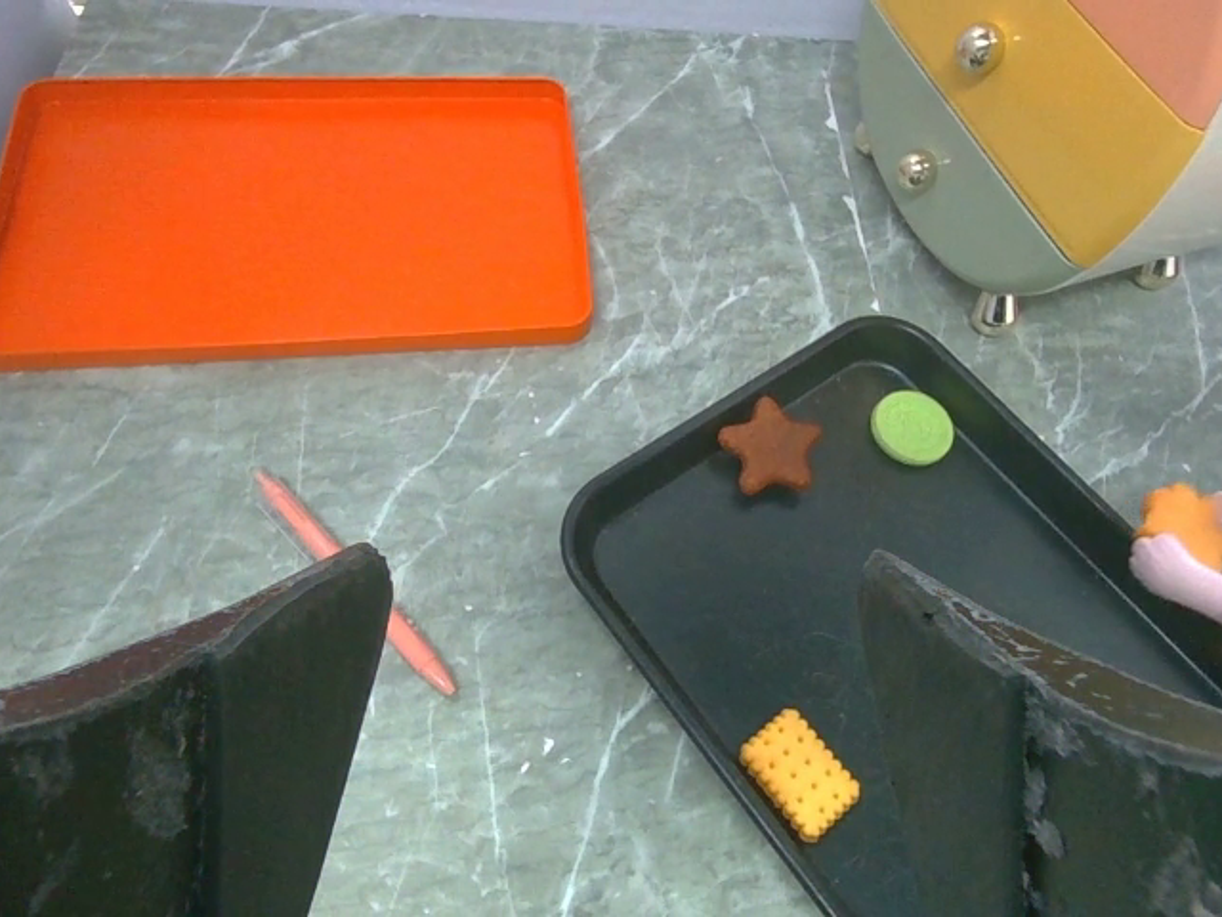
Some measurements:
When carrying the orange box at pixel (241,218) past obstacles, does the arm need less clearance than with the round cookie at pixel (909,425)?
no

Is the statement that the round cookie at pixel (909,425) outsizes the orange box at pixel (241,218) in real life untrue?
yes

